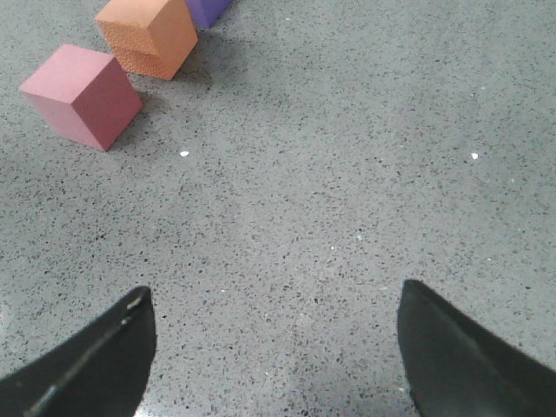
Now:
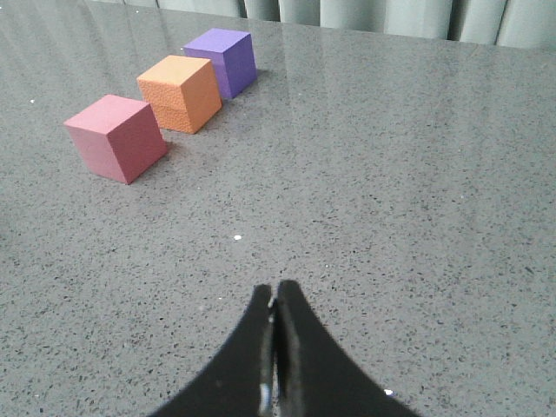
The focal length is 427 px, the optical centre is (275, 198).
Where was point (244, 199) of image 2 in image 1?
[237, 167]
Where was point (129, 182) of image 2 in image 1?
[106, 149]
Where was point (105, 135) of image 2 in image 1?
[69, 104]
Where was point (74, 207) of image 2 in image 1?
[50, 182]
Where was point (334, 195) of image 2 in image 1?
[335, 158]
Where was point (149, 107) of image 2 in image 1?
[115, 60]
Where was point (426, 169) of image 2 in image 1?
[435, 121]
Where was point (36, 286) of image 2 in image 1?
[26, 283]
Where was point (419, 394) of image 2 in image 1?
hidden
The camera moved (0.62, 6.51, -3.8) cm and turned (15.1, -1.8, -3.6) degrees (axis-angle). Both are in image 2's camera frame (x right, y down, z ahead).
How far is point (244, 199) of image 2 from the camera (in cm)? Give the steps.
Match in image 1: (237, 167)
Lens distortion: small
With the camera's turn undone = (237, 167) rotated by (-15.1, 1.8, 3.6) degrees = (249, 279)
Shift in y = 279 - 199 = 80 px
Pixels from centre = 279 - 198 = 81 px
Depth = (focal length × move down - pixels from centre × move ahead) / shift = (427 × 6.51 - 81 × (-3.8)) / 80 = (2779.77 - (-307.8)) / 80 = 3087.57 / 80 = 38.6 cm
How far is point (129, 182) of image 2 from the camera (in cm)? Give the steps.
Match in image 1: (106, 149)
Lens distortion: small
With the camera's turn undone = (106, 149) rotated by (-15.1, 1.8, 3.6) degrees = (121, 252)
Shift in y = 252 - 182 = 70 px
Pixels from centre = 252 - 198 = 54 px
Depth = (focal length × move down - pixels from centre × move ahead) / shift = (427 × 6.51 - 54 × (-3.8)) / 70 = (2779.77 - (-205.2)) / 70 = 2984.97 / 70 = 42.6 cm
